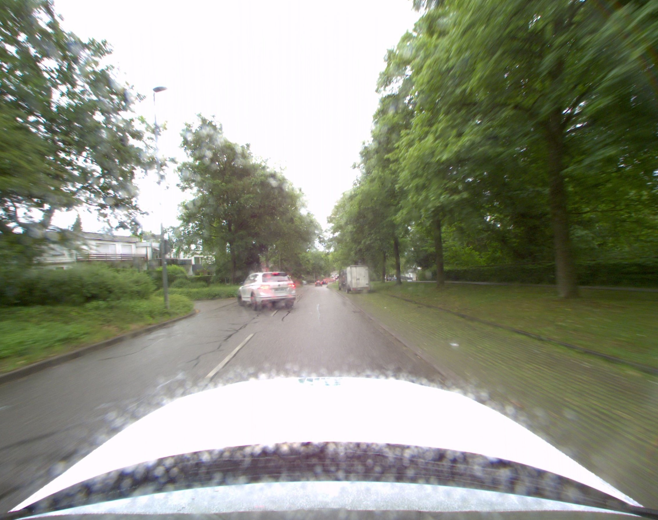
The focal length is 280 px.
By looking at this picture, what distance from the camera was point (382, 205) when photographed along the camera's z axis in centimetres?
1354

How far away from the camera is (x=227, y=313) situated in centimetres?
1142

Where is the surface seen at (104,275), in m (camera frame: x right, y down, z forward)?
(-8.15, 0.54, 9.80)

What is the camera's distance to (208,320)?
31.7 feet

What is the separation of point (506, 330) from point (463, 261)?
1915cm

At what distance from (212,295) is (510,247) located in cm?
2161

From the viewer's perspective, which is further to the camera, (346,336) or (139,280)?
(139,280)

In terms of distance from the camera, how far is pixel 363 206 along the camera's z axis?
13066 mm

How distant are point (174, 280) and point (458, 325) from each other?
90.4ft

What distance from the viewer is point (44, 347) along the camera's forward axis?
5.49 m

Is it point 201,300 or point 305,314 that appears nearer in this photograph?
point 305,314

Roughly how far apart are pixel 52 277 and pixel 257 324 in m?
6.99

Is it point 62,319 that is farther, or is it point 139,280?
point 139,280

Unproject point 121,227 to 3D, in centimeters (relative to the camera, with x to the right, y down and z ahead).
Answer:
(-971, -148, 1271)

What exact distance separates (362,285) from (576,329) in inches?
586

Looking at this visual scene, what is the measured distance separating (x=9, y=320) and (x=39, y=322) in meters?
0.83

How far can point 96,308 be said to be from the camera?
8.51m

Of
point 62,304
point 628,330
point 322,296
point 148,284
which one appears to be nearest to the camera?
point 628,330

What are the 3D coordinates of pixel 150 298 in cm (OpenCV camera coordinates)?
(-807, 171, 1224)

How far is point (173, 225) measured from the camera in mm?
25595

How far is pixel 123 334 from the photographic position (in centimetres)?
735

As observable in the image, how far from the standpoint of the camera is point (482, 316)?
789 cm

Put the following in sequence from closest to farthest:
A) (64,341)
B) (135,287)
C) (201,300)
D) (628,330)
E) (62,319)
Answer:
(628,330), (64,341), (62,319), (135,287), (201,300)
